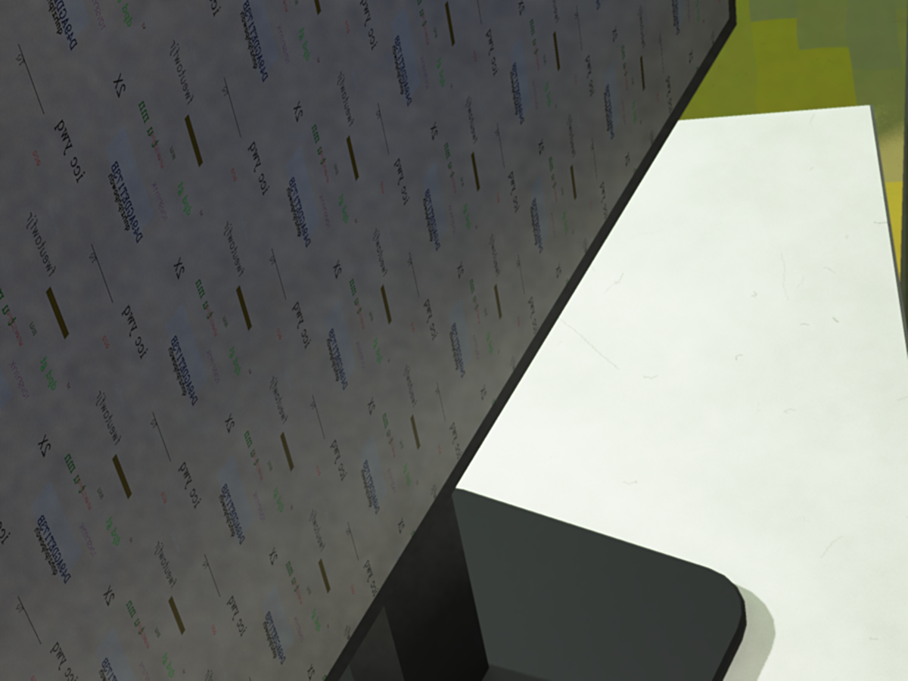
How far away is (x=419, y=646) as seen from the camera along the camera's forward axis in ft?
2.755

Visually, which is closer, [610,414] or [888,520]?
[888,520]

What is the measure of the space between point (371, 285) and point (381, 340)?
0.025 metres

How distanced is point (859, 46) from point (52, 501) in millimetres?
1919

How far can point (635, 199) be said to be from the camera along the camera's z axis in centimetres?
110.4

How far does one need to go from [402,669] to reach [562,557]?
0.140 metres

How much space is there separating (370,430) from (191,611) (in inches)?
4.18

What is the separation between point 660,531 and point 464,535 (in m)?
0.087

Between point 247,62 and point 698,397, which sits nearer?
point 247,62

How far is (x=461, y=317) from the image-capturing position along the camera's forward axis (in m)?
0.767

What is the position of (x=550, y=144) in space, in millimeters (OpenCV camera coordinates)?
(35, -72, 799)

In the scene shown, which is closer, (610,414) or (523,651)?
(523,651)

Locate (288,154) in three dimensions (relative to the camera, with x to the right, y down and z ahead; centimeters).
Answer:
(-4.7, -5.3, 62.5)

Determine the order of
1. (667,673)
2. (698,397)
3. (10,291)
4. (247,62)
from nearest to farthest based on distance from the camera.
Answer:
(10,291), (247,62), (667,673), (698,397)

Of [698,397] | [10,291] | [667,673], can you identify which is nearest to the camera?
[10,291]

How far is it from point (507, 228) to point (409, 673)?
0.592 feet

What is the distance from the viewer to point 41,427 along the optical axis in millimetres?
547

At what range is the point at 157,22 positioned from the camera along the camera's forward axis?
546 millimetres

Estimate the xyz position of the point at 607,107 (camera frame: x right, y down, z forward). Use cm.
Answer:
(5.9, -9.0, 84.2)

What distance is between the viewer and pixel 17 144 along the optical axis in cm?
50.7

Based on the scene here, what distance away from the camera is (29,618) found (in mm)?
565

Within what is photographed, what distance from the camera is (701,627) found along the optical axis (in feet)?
3.003

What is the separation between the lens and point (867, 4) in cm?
241.1
